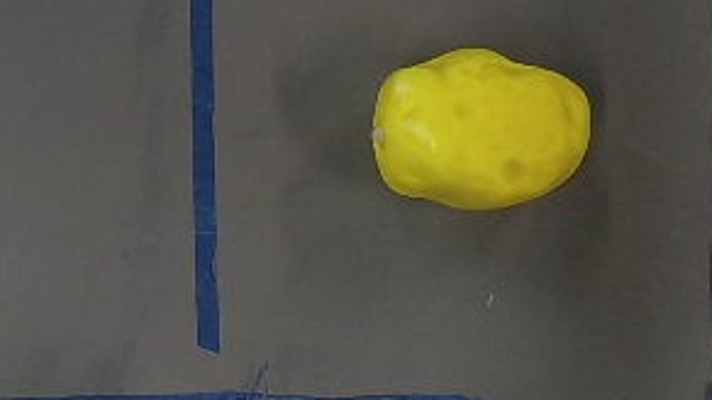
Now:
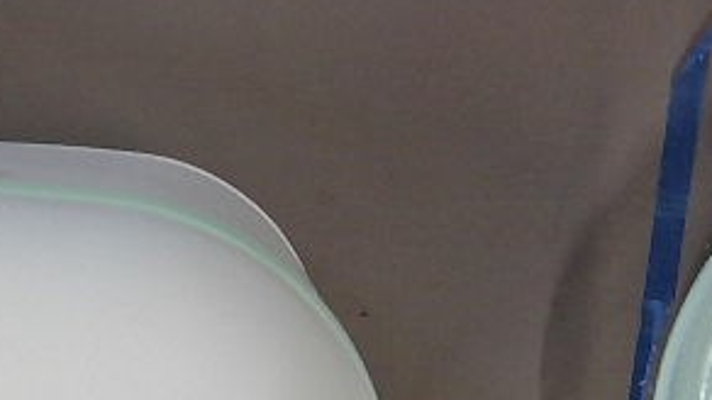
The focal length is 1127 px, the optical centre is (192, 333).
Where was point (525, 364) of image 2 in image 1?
out of view
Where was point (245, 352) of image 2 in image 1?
out of view
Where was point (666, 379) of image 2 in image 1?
out of view
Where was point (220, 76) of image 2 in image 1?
out of view
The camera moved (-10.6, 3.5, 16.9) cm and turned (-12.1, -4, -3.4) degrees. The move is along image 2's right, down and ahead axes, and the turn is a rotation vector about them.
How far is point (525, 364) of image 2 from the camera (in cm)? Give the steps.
In image 1: out of view, so can't triangulate
Depth by eye ≈ 36.1 cm
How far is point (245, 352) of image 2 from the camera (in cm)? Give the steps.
In image 1: out of view, so can't triangulate
Depth by eye ≈ 18.5 cm
